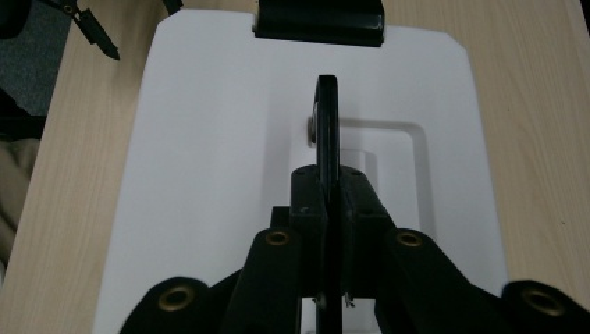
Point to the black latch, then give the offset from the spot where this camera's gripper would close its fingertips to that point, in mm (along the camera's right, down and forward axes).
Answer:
(317, 21), offset (3, -84, 43)

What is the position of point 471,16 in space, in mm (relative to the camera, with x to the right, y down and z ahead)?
(216, -186, 366)

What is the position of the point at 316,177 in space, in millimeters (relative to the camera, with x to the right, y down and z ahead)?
(8, 3, 105)

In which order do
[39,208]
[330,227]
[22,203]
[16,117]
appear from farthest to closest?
[16,117]
[22,203]
[39,208]
[330,227]

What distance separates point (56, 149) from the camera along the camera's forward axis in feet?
0.923

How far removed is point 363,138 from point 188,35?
111 mm

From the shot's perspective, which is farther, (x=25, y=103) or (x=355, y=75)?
(x=25, y=103)

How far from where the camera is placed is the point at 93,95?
0.977 feet

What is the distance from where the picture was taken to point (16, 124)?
0.441m

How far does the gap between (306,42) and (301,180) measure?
0.327 feet

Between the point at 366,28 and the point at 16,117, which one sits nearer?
the point at 366,28

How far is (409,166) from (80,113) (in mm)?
305

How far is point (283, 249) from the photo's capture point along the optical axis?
0.069 metres

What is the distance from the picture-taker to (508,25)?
367 millimetres

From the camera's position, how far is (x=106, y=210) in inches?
10.69

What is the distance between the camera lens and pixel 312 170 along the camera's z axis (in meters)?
0.115

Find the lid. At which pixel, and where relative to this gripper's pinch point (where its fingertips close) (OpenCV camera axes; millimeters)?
(210, 173), offset (-49, -6, 33)

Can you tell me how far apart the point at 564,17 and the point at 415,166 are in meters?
0.398

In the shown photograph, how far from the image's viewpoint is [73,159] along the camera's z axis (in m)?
0.280
